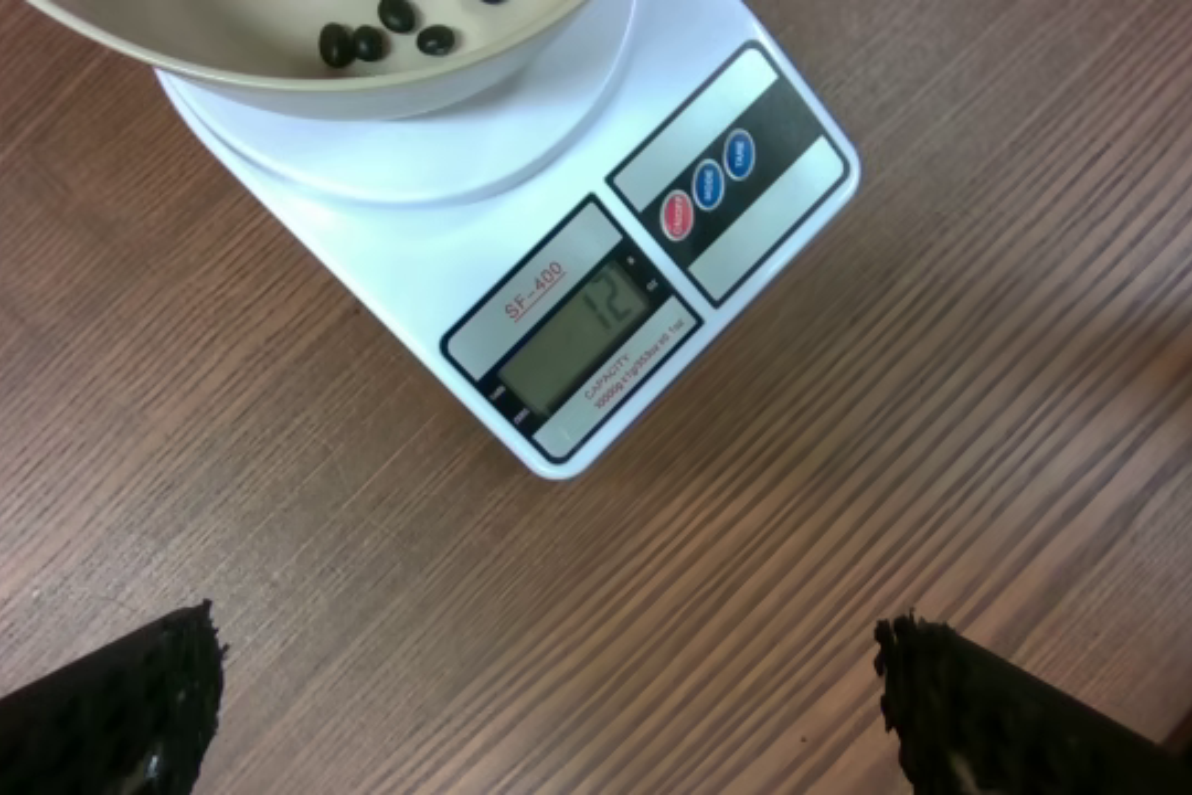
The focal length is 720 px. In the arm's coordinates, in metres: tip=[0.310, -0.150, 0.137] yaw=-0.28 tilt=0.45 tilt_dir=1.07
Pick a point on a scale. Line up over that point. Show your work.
Scale: pixel (555, 224)
Spot straight below the gripper: (519, 489)
Offset right in the image ≈ 0.009 m
Offset up in the image ≈ 0.085 m
Image right, in the arm's axes = (cos(yaw), sin(yaw)) = (cos(-0.28), sin(-0.28)) = (0.961, -0.276)
Image up, in the arm's axes = (-sin(yaw), cos(yaw)) = (0.276, 0.961)
Move = offset right × image right + offset up × image up = 0.009 × (0.961, -0.276) + 0.085 × (0.276, 0.961) = (0.032, 0.079) m
Target = tip + move = (0.310, -0.150) + (0.032, 0.079) = (0.342, -0.071) m
Length of the move = √(0.032² + 0.079²) = 0.085 m
Lined up before moving (within 0.02 m)? 0.085 ≥ 0.02, so no
